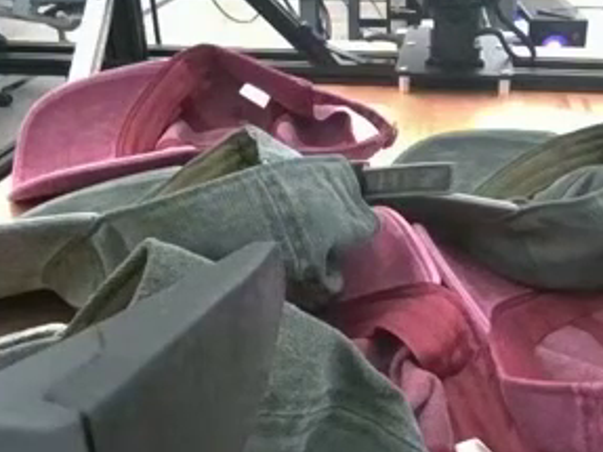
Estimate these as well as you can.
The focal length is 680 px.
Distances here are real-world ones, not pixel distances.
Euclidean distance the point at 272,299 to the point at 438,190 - 246 millimeters
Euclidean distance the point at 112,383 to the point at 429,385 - 227 millimeters
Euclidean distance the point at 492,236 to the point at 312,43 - 470 millimeters
